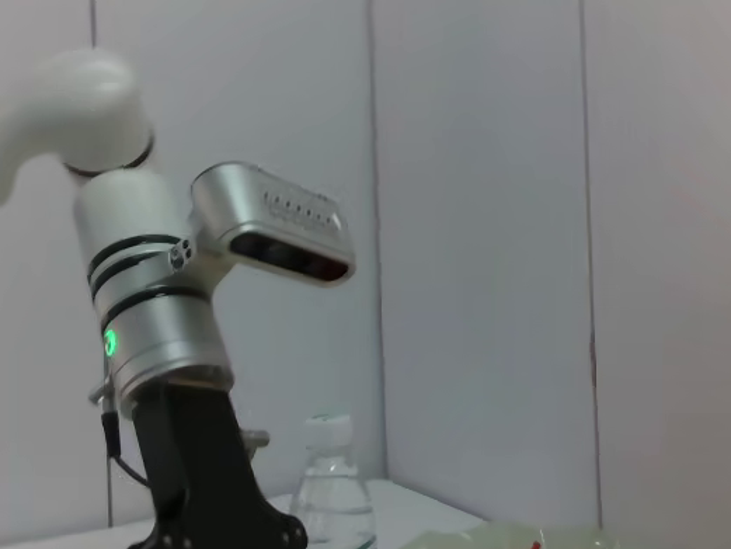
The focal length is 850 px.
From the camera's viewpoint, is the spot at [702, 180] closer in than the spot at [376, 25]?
yep

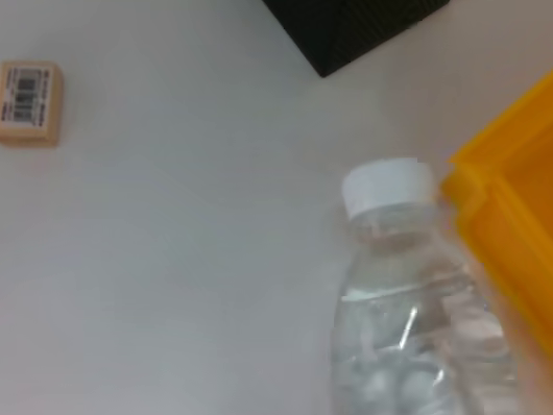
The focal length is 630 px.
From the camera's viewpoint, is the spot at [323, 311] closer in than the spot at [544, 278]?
nope

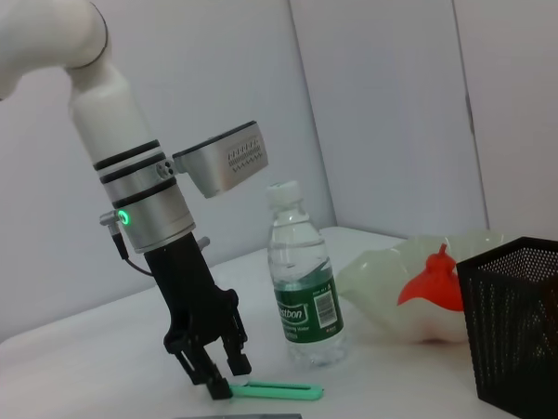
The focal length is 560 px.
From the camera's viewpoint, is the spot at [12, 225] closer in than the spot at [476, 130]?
nope

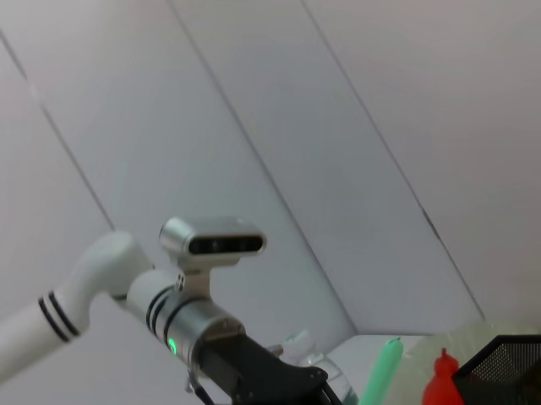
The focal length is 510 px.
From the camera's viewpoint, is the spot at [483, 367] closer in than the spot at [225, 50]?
yep

